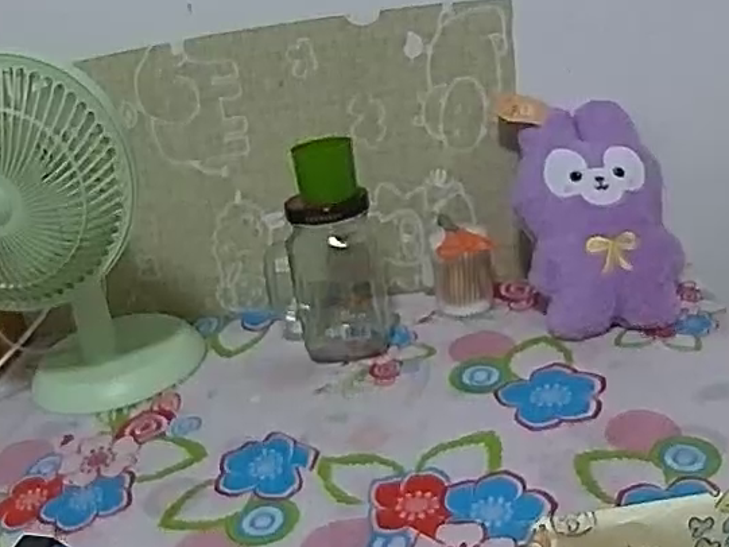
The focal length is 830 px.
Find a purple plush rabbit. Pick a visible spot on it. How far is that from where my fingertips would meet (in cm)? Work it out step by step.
Where the fingertips would meet: at (434, 538), depth ≈ 12.9 cm
Purple plush rabbit: at (601, 222), depth ≈ 69.6 cm
Forward = object depth - fingertip depth = 69.6 - 12.9 = 56.7 cm
Right of the fingertips ≈ 14.7 cm
Down from the fingertips ≈ -11.0 cm
Straight-line distance = √(forward² + right² + down²) = √(56.7² + 14.7² + (-11.0)²) = 59.6 cm
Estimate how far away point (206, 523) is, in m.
0.528
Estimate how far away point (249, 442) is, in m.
0.616
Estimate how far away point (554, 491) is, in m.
0.520
